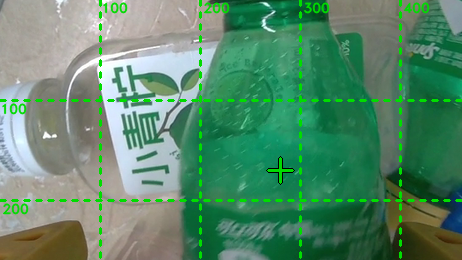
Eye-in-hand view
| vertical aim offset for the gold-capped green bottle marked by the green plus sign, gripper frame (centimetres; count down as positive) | -3.2 |
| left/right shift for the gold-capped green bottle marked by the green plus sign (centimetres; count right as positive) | 0.9 |
